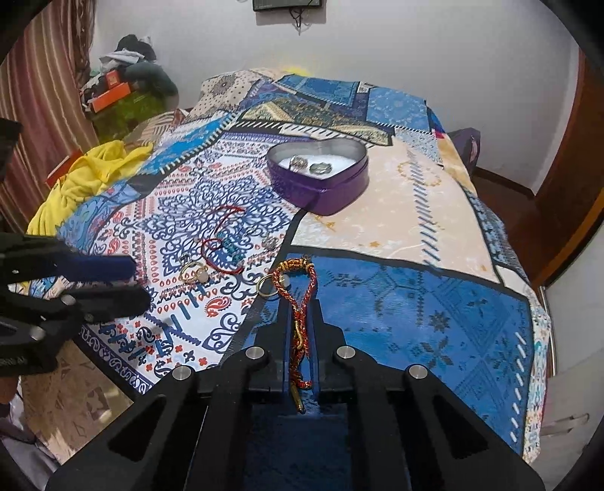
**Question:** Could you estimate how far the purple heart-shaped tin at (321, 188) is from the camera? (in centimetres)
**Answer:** The purple heart-shaped tin at (321, 188) sits about 17.5 cm away.

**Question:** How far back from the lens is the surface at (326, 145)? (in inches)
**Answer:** Close to 9.2 in.

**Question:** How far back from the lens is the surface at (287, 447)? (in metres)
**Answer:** Maybe 0.074 m.

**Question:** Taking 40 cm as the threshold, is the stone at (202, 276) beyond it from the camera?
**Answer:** No

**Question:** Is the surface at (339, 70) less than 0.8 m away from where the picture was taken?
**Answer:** No

